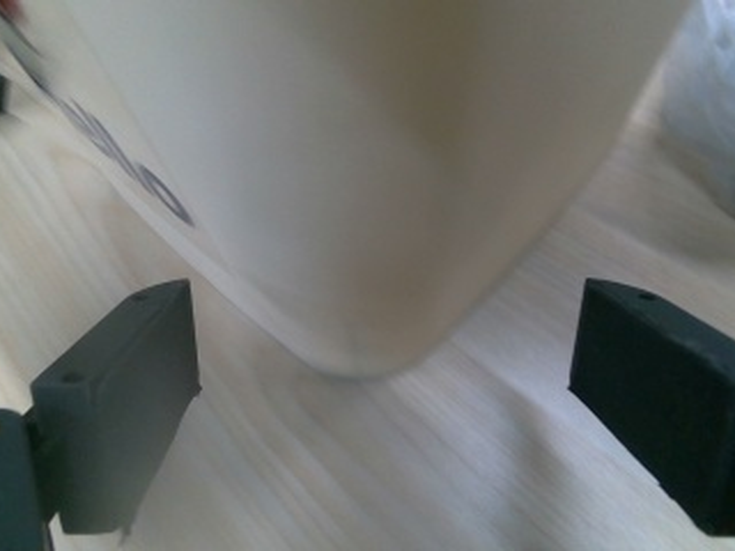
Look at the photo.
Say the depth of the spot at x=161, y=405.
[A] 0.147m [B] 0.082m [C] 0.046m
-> B
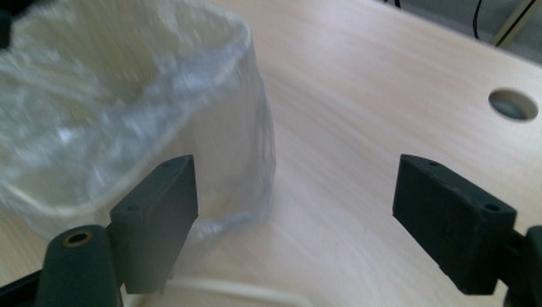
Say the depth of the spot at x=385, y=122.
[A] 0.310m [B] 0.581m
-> A
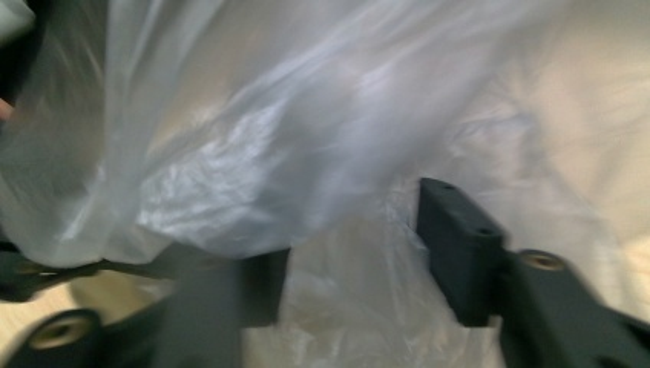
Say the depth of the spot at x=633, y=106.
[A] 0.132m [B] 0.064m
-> A
